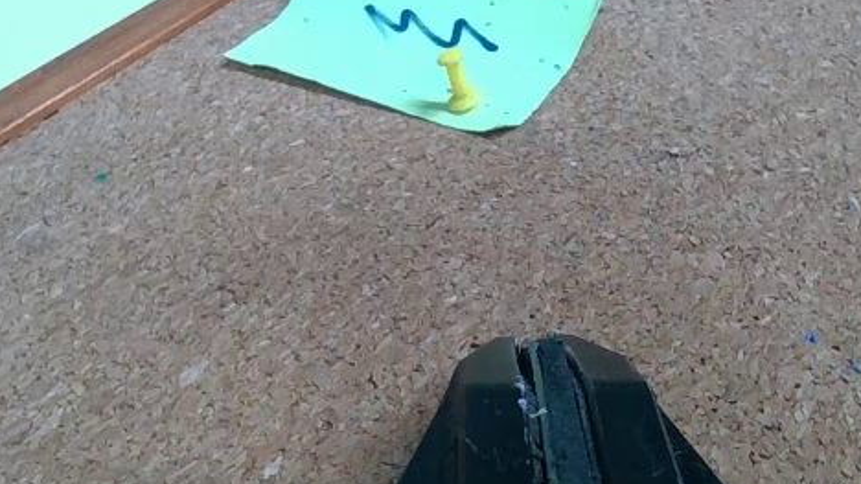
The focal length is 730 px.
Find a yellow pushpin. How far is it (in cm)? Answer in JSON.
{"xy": [468, 96], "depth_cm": 15.8}
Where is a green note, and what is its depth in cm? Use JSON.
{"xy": [525, 15], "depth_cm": 18.5}
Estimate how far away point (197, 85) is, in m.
0.177
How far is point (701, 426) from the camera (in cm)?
10.2
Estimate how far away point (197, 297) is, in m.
0.128
